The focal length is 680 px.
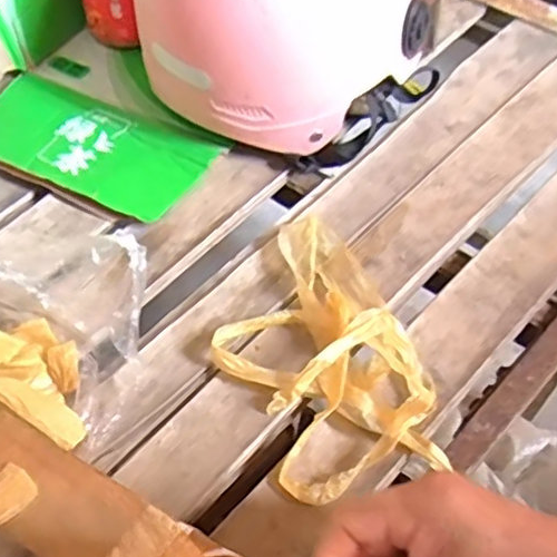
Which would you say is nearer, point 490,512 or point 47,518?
point 490,512

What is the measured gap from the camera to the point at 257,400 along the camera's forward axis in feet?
1.424

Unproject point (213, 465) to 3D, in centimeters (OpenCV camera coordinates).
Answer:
(-4.1, 11.8, 41.0)

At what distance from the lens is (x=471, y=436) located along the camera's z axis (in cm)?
42.3

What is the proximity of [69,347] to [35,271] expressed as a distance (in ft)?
0.307

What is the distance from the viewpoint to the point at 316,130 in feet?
1.879

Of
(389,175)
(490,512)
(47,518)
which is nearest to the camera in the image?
(490,512)

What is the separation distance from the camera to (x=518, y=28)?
69.4 centimetres

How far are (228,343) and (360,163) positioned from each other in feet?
0.665

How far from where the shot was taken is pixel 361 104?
0.581 metres

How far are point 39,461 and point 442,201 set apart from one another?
35.0cm

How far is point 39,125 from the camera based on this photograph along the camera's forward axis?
60.6 centimetres

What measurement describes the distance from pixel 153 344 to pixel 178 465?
0.094 metres

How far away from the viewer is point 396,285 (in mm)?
490

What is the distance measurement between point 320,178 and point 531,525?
37.0 cm

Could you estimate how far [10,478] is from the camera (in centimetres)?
38.2

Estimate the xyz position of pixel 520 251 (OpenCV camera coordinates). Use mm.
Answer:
(176, -14, 517)

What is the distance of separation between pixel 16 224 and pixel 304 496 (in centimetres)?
31.5

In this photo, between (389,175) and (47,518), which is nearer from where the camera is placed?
(47,518)

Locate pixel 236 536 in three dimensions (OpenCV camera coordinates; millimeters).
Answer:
(-24, 151, 376)

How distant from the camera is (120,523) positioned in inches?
14.29

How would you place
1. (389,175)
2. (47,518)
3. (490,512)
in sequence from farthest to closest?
(389,175)
(47,518)
(490,512)
